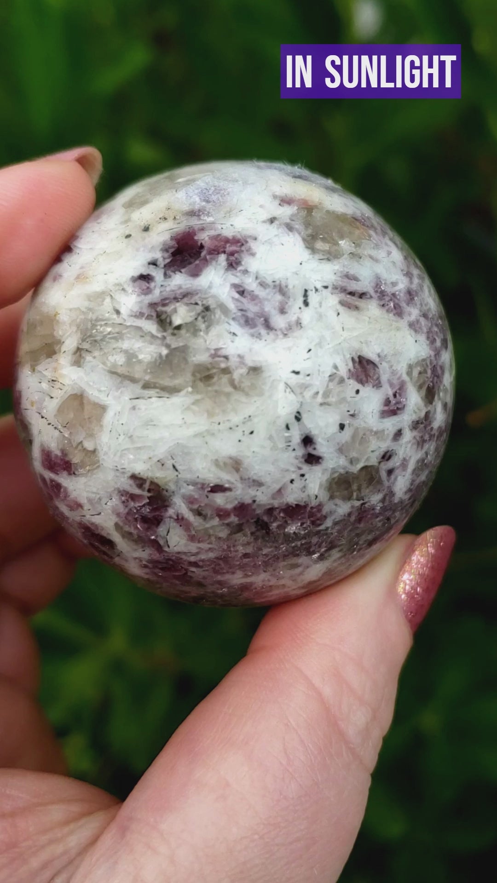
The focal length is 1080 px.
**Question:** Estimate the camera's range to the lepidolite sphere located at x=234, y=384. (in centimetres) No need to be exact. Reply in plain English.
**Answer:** Looking through the camera, the lepidolite sphere located at x=234, y=384 is about 13 cm away.

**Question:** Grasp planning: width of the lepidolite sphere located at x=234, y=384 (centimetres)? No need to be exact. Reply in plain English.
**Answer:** To fit around the lepidolite sphere located at x=234, y=384, the fingers should spread 6 cm.

